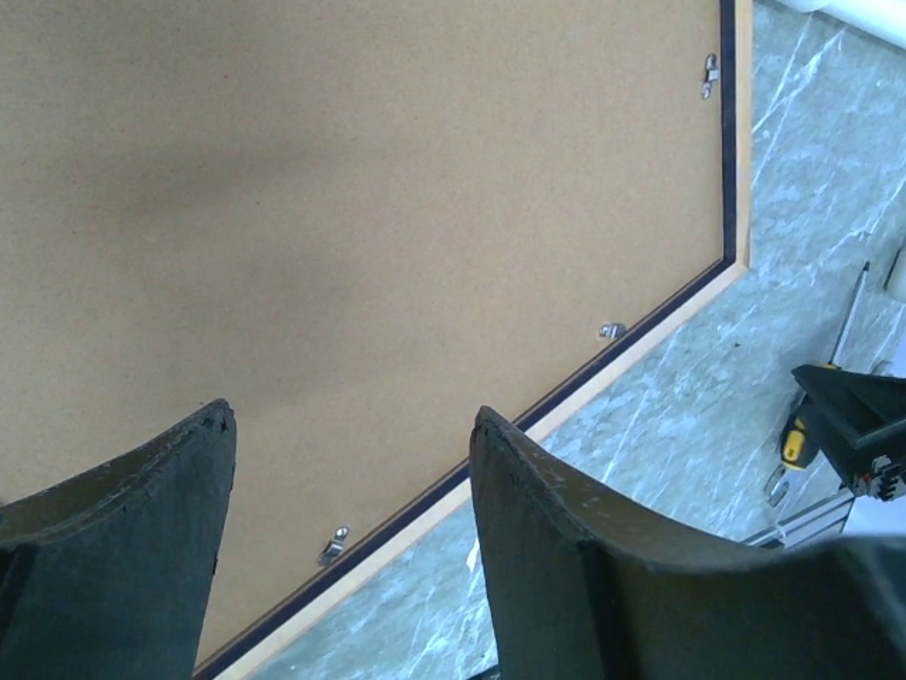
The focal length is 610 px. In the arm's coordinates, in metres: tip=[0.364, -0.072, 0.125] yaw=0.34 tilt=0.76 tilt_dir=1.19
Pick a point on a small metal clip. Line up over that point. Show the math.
Small metal clip: at (336, 546)
Where the gripper would land: (217, 311)
Gap right in the picture ≈ 0.053 m
Gap up in the picture ≈ -0.133 m
Picture right, in the arm's axes = (cos(yaw), sin(yaw)) = (cos(0.34), sin(0.34)) = (0.943, 0.333)
Picture up, in the arm's axes = (-sin(yaw), cos(yaw)) = (-0.333, 0.943)
Move = gap right · picture right + gap up · picture up = 0.053 · (0.943, 0.333) + (-0.133) · (-0.333, 0.943) = (0.094, -0.108) m
Target = tip + move = (0.364, -0.072) + (0.094, -0.108) = (0.458, -0.180) m
Distance to move = √(0.094² + (-0.108)²) = 0.143 m
Lined up already (within 0.02 m)? 0.143 ≥ 0.02, so no
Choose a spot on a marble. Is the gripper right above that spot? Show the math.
Marble: at (673, 435)
Where the gripper would land: (217, 311)
Gap right in the picture ≈ 0.351 m
Gap up in the picture ≈ -0.155 m
Picture right, in the arm's axes = (cos(yaw), sin(yaw)) = (cos(0.34), sin(0.34)) = (0.943, 0.333)
Picture up, in the arm's axes = (-sin(yaw), cos(yaw)) = (-0.333, 0.943)
Move = gap right · picture right + gap up · picture up = 0.351 · (0.943, 0.333) + (-0.155) · (-0.333, 0.943) = (0.383, -0.029) m
Target = tip + move = (0.364, -0.072) + (0.383, -0.029) = (0.747, -0.101) m
Distance to move = √(0.383² + (-0.029)²) = 0.384 m
Lined up (within 0.02 m)? 0.384 ≥ 0.02, so no
